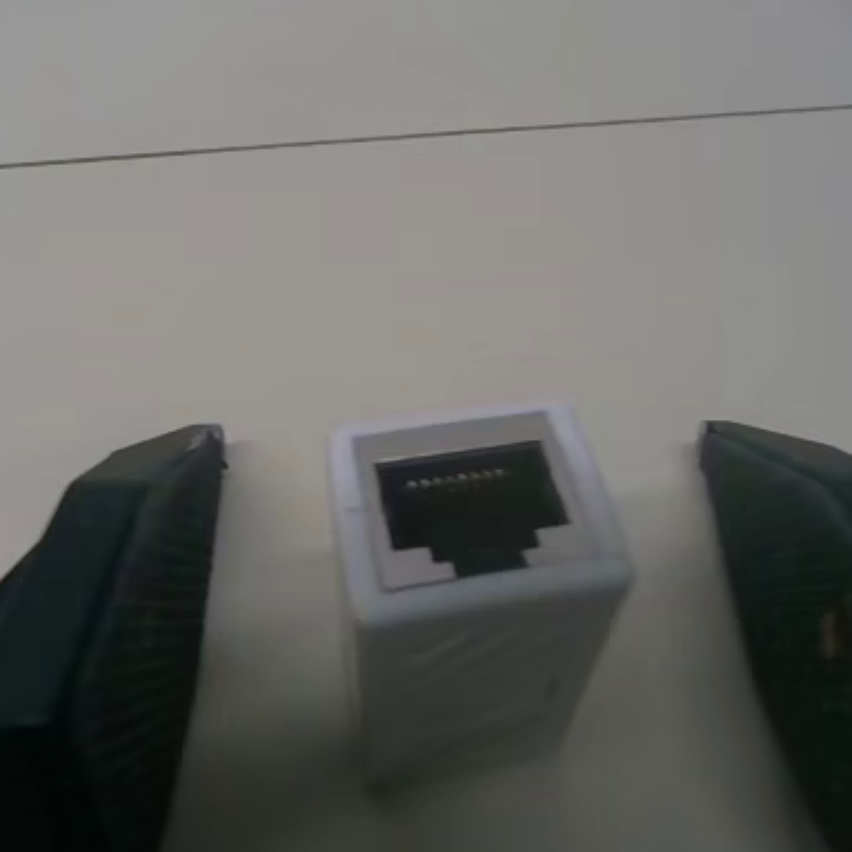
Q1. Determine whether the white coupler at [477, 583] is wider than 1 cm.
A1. yes

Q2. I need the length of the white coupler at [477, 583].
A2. about 3.4 cm

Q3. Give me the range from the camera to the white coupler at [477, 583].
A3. about 6.9 cm

